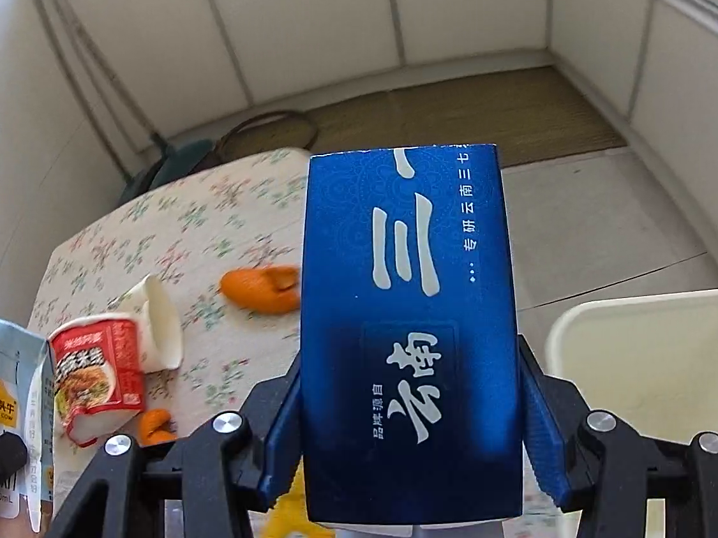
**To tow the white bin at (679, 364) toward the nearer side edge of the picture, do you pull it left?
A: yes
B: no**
B

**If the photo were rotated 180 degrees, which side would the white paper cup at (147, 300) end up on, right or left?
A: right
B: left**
A

